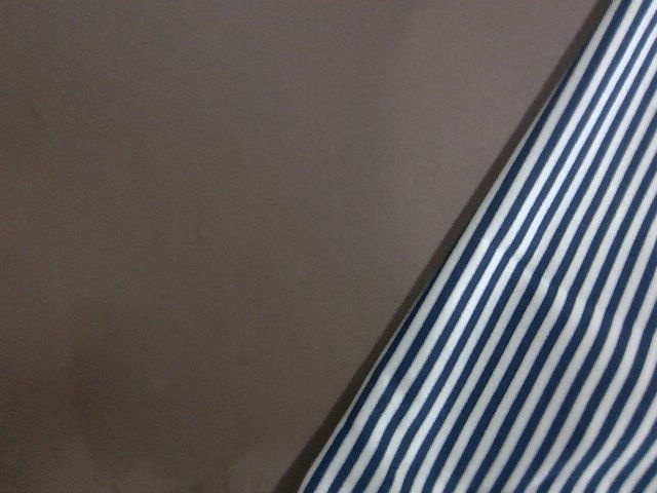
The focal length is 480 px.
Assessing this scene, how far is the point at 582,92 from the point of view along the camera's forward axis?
163mm

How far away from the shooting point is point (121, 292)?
0.158 m

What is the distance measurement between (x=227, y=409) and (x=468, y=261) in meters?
0.092

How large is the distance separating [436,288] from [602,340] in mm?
55

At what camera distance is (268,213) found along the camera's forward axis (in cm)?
16.0

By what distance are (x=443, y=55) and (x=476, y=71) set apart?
1.3 cm

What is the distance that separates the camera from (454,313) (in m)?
0.156

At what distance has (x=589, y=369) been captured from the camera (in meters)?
0.153

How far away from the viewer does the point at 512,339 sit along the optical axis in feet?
0.509

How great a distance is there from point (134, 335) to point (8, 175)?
6.9 centimetres

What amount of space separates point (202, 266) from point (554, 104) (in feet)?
0.430

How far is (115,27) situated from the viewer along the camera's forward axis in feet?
0.541

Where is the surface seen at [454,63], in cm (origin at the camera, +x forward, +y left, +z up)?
(16.5, -4.3, 6.4)

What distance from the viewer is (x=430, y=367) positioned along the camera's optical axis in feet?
0.505

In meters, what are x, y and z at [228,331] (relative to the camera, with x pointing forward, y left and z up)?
(0.157, 0.033, -0.027)

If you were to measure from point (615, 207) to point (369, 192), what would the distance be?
82mm

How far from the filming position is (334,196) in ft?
0.528

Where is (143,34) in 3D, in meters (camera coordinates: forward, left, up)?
(0.165, 0.064, 0.074)
